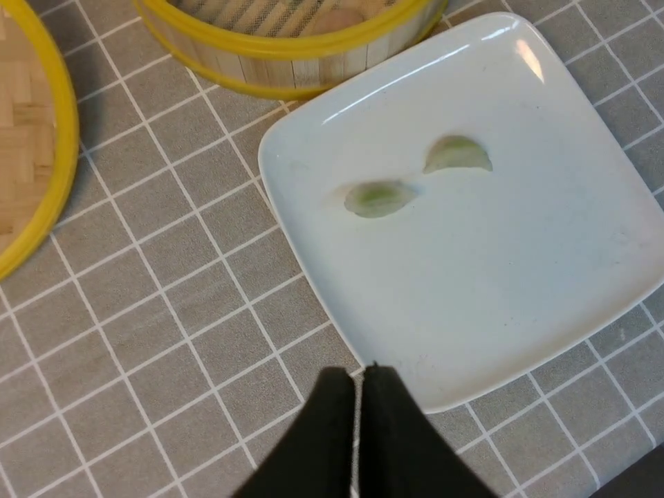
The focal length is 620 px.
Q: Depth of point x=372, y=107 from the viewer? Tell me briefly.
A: 460 mm.
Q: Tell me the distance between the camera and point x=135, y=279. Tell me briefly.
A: 439 mm, roughly.
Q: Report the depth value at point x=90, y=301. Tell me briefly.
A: About 436 mm from the camera.
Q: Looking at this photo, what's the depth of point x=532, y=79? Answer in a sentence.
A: It's about 465 mm away.
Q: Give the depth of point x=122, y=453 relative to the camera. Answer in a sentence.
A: Point x=122, y=453 sits about 413 mm away.
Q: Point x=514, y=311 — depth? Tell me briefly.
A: About 430 mm.
